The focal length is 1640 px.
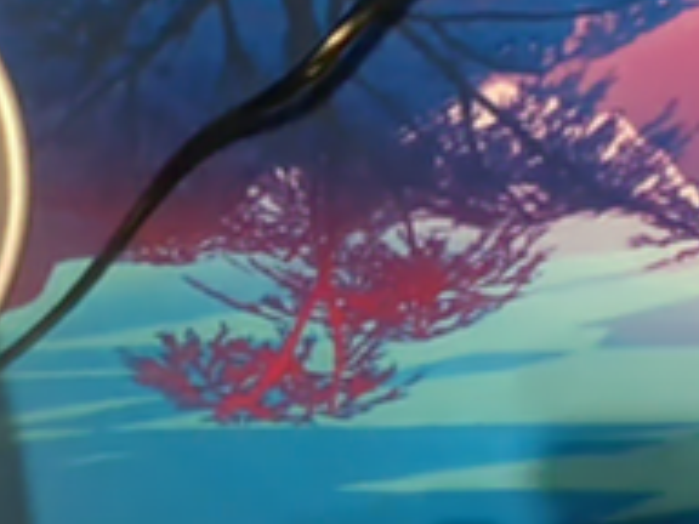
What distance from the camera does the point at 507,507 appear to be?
434 mm

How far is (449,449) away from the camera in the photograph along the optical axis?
0.434 m

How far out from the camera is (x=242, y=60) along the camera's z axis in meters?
0.429

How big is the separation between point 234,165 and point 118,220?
36 mm

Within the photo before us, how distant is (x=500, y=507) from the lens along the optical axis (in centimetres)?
43.4

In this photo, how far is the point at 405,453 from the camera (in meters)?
0.436

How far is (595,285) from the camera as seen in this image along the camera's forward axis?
424 mm

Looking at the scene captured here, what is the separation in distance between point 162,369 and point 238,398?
2.2cm

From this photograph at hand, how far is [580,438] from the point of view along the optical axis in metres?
0.429

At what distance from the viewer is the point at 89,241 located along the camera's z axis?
0.442 m

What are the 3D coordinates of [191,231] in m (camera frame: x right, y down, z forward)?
(-0.042, -0.008, 0.437)

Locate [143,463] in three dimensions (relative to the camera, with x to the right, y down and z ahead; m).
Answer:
(-0.056, 0.055, 0.447)

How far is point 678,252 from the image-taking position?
420 mm

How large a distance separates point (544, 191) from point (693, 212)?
0.035 m

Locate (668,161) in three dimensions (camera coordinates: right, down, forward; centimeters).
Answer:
(7.6, -2.5, 41.7)

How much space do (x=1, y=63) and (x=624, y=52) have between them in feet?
0.529

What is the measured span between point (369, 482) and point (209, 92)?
11.1 cm
